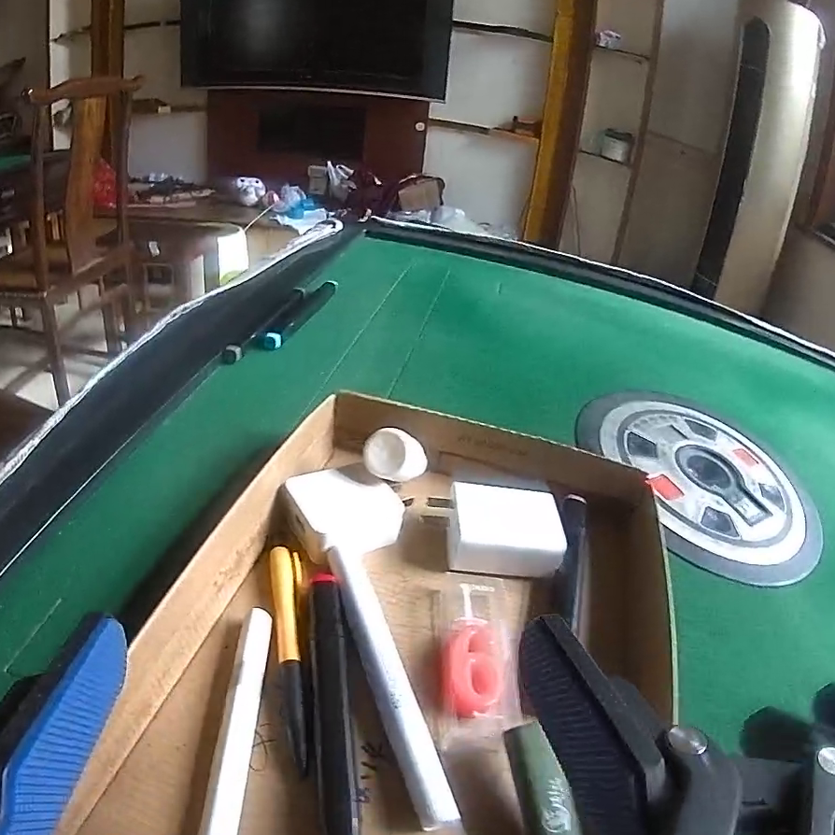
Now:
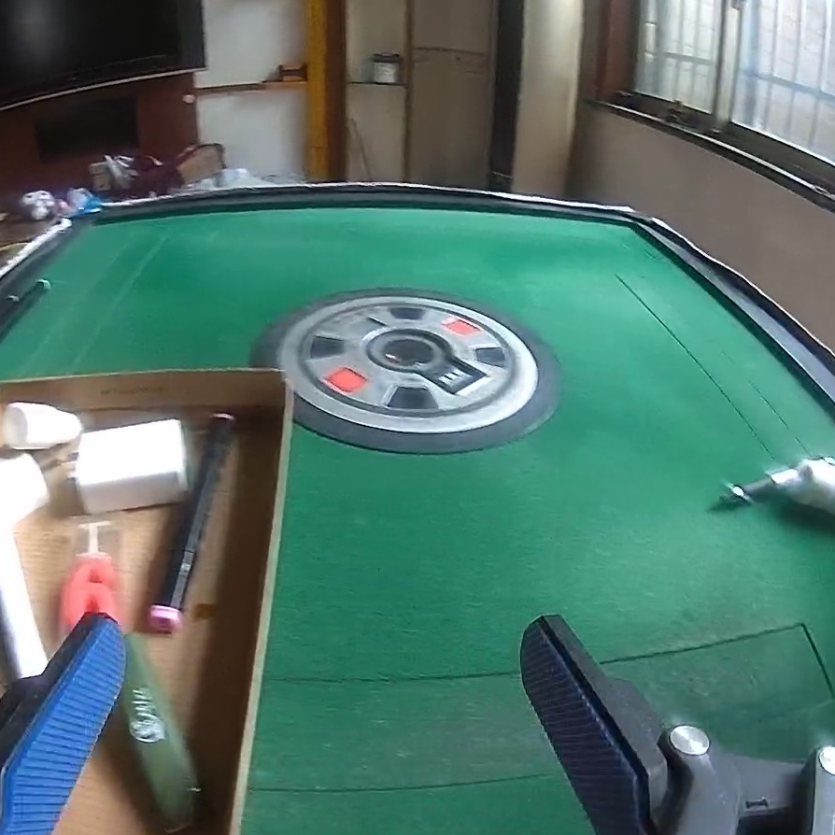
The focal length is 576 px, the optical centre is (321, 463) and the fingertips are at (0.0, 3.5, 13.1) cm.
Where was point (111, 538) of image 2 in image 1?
[481, 603]
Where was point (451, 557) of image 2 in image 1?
[762, 687]
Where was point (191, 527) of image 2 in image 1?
[572, 612]
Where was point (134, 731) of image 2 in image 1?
[544, 821]
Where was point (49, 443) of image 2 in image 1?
[406, 477]
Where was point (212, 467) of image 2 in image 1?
[580, 552]
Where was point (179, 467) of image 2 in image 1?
[563, 548]
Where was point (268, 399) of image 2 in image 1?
[624, 494]
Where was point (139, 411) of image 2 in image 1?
[494, 469]
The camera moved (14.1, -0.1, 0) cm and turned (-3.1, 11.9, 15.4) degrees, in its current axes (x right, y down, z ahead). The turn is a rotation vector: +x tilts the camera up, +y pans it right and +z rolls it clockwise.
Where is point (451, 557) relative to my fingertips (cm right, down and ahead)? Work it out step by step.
Same point in image 1: (762, 687)
Lens distortion: too large to triangulate
Estimated depth ≈ 27.6 cm
Right of the camera ≈ 6.4 cm
Down from the camera ≈ 4.6 cm
Offset = (right, down, depth) − fingertips = (6.4, 4.6, 27.6) − (0.0, 3.5, 13.1) = (6.4, 1.1, 14.5) cm
If I closed now, would that point be between the fingertips? no
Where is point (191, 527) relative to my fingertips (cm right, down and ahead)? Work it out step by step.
Same point in image 1: (572, 612)
Lens distortion: too large to triangulate
Estimated depth ≈ 27.4 cm
Right of the camera = (x − centre x) × depth / focal length = (191 − 321) × 27.4 / 576 = -6.2 cm
Down from the camera = (y − centre y) × depth / focal length = (527 − 463) × 27.4 / 576 = 3.0 cm
Offset = (right, down, depth) − fingertips = (-6.2, 3.0, 27.4) − (0.0, 3.5, 13.1) = (-6.2, -0.5, 14.3) cm
If I closed now, would that point be between the fingertips? no
